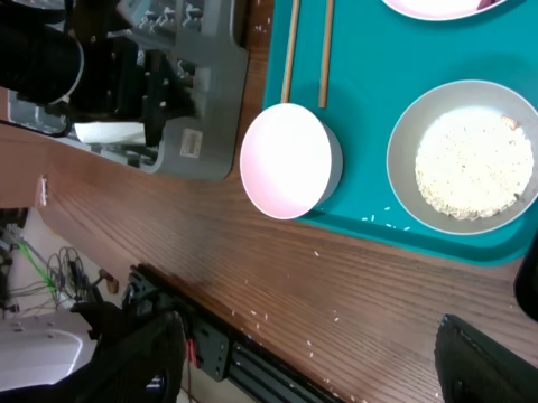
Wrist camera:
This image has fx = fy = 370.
The gripper tips — how far from the rice seen at column 474, row 163?
A: 26.4 centimeters B: 81.5 centimeters C: 46.4 centimeters D: 143.2 centimeters
=> A
